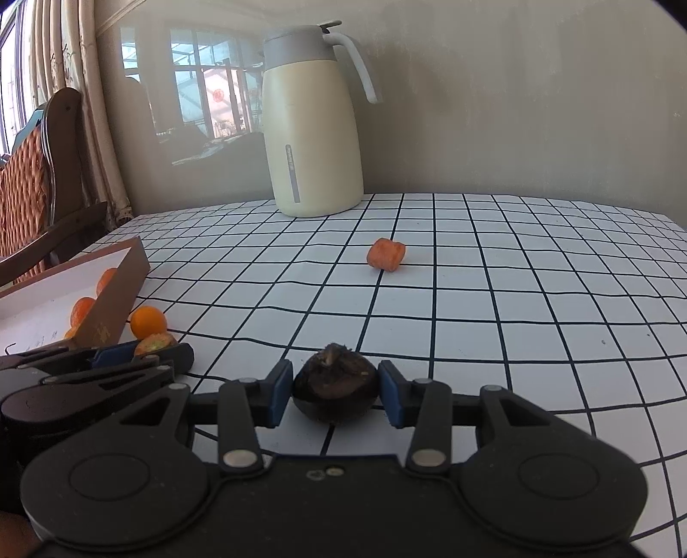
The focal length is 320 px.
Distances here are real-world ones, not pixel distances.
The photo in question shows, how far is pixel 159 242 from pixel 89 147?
0.451 meters

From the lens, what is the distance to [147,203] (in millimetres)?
672

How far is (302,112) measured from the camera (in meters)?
0.355

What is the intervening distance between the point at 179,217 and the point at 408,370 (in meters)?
0.540

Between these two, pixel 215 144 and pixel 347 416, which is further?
pixel 215 144

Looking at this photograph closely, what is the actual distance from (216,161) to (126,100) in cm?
32.4

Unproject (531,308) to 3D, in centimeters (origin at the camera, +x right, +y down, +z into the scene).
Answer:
(14.6, 1.3, 20.7)

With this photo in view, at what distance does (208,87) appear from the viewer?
1.602 ft

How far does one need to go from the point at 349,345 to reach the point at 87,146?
0.819 meters

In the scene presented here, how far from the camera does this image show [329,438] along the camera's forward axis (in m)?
0.148

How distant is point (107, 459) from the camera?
0.151 ft

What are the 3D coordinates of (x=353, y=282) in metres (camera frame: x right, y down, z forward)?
(0.015, -0.008, 0.272)

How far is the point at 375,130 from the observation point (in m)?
0.464

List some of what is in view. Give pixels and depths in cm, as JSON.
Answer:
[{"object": "small carrot chunk", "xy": [387, 253], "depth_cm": 26.7}]

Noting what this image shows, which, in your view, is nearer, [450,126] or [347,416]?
[347,416]

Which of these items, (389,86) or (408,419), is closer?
(408,419)

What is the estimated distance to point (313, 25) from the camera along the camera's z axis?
0.306 m

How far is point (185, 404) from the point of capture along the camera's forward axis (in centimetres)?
7.8
